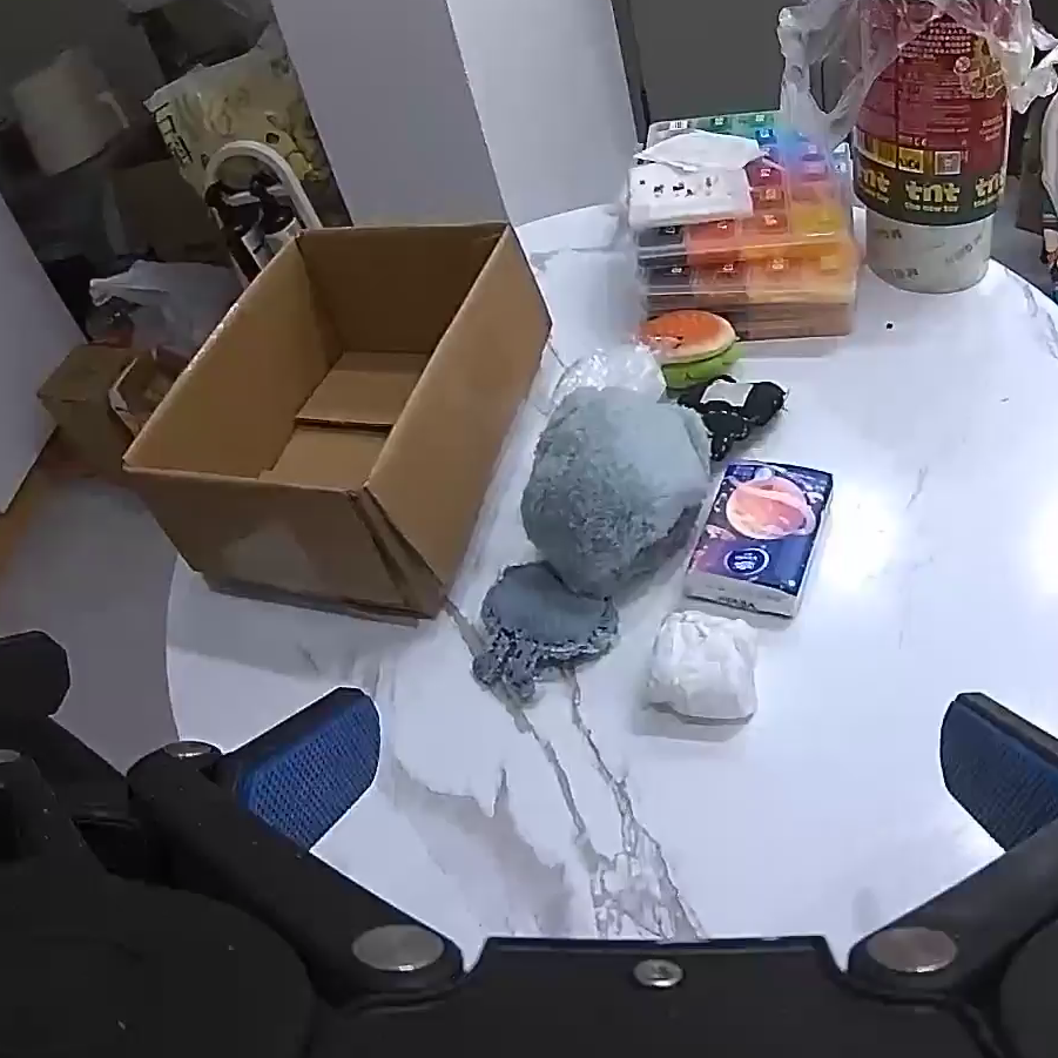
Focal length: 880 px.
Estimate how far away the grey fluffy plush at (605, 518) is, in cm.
39.7
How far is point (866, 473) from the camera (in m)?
0.443
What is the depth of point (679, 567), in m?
0.420
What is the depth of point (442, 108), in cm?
108.3
